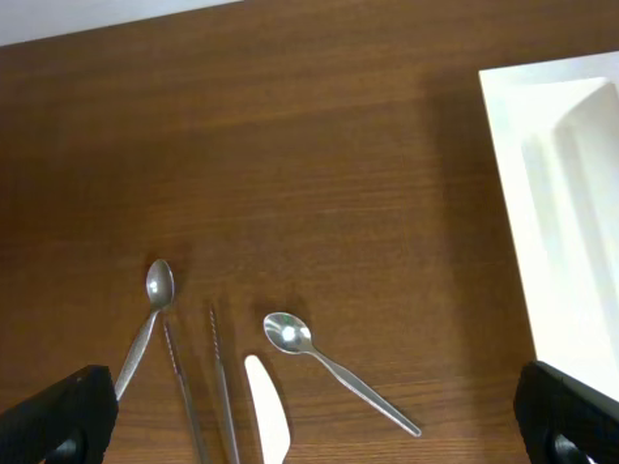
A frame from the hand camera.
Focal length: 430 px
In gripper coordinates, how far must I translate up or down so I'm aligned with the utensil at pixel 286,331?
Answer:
down by 5.6 inches
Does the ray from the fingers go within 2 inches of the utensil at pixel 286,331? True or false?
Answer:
false
